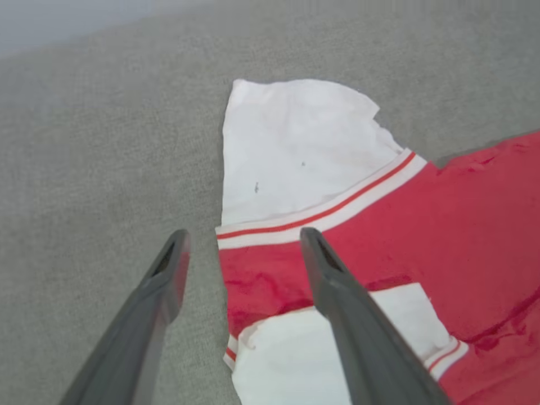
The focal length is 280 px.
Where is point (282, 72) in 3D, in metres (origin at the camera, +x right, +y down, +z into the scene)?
(0.010, -0.110, 0.230)

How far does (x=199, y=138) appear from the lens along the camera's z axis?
0.212 metres

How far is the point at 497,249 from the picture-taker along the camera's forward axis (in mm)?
213

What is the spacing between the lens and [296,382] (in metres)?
0.189

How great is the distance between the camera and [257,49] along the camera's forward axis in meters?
0.235

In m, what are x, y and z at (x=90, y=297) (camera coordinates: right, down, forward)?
(-0.127, 0.068, 0.185)

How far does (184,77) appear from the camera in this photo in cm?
22.4

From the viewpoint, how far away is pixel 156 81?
0.221m

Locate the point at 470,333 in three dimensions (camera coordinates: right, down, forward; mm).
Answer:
(141, 92, 201)

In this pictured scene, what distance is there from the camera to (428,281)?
20.3 cm

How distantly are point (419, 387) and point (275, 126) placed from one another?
18.6 centimetres

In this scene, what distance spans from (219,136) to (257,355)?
160mm

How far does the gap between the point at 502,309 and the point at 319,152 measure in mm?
174

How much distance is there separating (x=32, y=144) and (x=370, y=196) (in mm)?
269

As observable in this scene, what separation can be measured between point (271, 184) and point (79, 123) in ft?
0.539

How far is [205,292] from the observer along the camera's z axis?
0.628ft

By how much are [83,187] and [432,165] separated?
0.271m

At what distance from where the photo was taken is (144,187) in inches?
7.92
